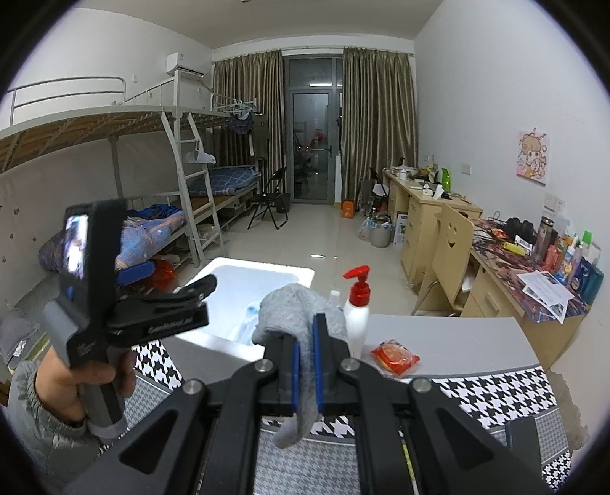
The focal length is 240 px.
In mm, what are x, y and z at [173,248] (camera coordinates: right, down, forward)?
(-1417, -115, 2227)

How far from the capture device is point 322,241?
102.77 inches

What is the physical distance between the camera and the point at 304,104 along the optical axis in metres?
3.198

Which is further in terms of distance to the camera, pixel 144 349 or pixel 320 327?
pixel 144 349

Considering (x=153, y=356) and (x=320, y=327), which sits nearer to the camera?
(x=320, y=327)

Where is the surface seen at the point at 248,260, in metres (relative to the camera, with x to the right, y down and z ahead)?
(-0.558, 0.008, 2.252)

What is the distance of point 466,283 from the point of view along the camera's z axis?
2.937 feet

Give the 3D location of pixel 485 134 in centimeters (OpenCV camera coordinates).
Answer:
(143.8, -99.8, 124.3)

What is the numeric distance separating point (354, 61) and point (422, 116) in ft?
4.421

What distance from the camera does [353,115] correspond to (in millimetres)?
3011

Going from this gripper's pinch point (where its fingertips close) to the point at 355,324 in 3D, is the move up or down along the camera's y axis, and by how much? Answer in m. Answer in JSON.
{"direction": "down", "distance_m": 0.049}

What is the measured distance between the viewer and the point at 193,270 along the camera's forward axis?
6.724ft

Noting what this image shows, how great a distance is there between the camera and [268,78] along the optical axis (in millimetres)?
2844

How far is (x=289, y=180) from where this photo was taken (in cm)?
381.3

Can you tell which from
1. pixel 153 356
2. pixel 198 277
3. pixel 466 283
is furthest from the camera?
pixel 466 283

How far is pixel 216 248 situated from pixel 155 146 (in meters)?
1.626

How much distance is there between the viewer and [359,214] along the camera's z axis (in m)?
3.488

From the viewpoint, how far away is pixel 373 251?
2414mm

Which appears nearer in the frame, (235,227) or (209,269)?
(209,269)

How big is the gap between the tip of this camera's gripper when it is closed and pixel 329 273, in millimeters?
1921

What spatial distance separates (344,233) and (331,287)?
45.23 inches

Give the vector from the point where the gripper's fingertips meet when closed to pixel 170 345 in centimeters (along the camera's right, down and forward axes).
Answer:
(-16.6, 7.0, 11.0)

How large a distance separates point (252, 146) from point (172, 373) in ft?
10.900

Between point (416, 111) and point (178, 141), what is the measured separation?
332.2 cm

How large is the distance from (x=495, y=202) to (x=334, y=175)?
108.41 inches

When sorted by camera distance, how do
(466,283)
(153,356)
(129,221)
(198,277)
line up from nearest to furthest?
(198,277) < (153,356) < (466,283) < (129,221)

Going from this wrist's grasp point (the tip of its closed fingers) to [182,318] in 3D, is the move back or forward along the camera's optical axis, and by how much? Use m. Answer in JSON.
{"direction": "forward", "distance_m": 0.020}
